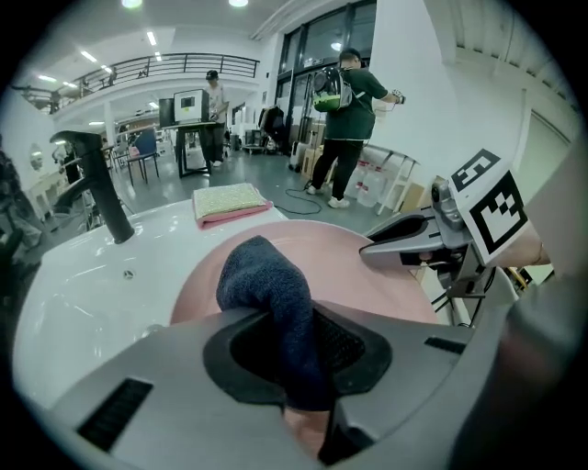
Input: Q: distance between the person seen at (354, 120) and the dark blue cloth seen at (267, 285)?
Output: about 1.45 m
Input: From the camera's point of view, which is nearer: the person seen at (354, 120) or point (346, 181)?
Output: the person seen at (354, 120)
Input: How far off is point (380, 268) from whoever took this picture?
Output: about 0.16 m
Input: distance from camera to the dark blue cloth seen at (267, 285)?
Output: about 0.09 m
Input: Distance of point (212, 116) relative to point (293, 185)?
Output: about 1.73 m
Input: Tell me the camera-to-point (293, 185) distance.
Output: about 1.87 m
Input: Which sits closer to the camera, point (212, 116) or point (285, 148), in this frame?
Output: point (212, 116)
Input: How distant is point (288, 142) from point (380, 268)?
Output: about 4.43 m
